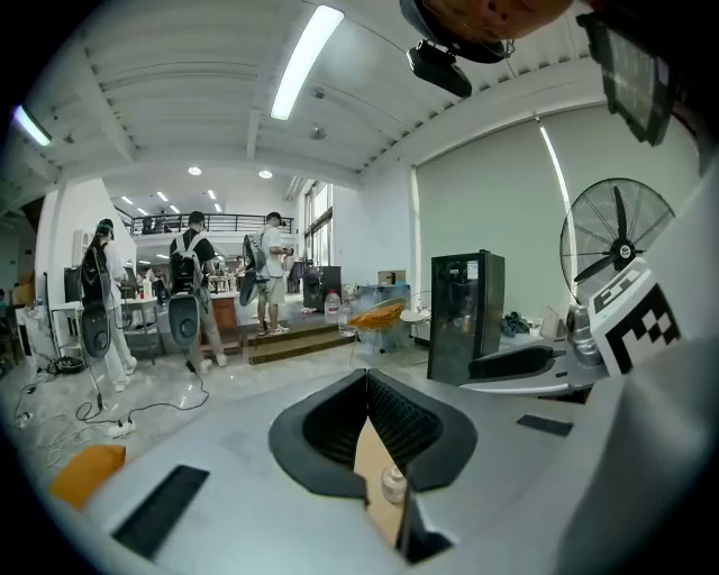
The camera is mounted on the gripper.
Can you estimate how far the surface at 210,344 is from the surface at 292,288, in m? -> 4.942
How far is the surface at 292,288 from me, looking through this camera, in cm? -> 616.1
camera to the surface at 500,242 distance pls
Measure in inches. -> 54.6
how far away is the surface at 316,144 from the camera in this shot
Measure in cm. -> 192.9
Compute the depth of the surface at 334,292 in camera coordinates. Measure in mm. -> 2567
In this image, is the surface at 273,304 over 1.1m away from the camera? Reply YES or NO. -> YES
